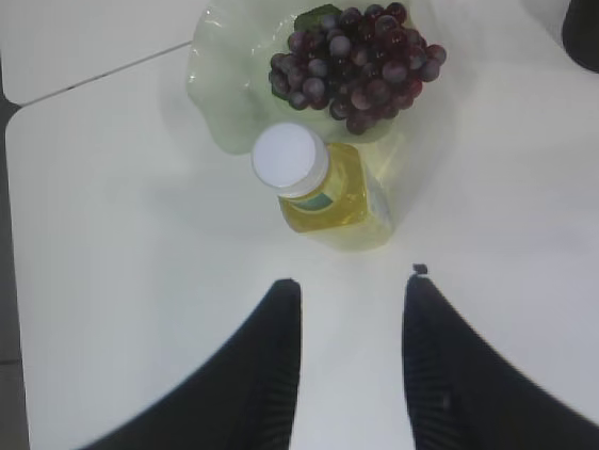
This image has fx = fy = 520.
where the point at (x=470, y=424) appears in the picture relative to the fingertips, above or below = Below.
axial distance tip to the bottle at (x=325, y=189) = 18.9 centimeters.
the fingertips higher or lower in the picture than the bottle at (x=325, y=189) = Lower.
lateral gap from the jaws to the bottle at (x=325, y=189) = 1.4 centimeters left.
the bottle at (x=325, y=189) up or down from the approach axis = Down.
